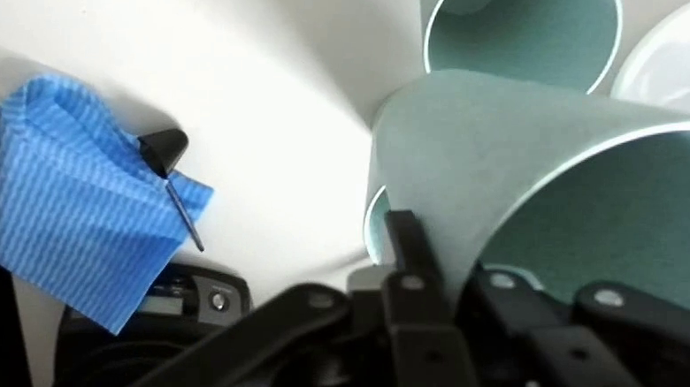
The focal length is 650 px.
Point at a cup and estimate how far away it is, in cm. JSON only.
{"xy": [486, 170], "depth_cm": 15.3}
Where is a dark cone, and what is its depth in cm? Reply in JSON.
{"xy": [163, 144], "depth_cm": 44.0}
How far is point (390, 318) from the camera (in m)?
0.113
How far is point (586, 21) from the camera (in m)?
0.303
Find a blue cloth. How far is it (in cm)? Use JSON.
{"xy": [88, 232], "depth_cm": 48.7}
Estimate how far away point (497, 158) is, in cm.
15.3
